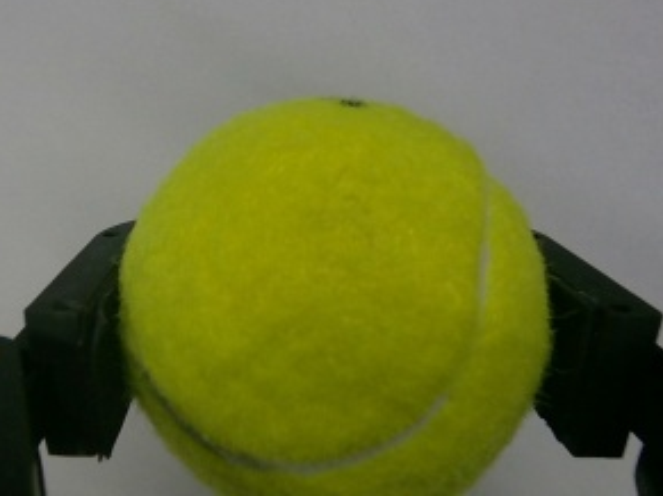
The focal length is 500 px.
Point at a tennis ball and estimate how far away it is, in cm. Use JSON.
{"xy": [333, 299], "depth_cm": 6.0}
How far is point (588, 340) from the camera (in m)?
0.071
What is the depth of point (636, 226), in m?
0.168
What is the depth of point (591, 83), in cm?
18.3
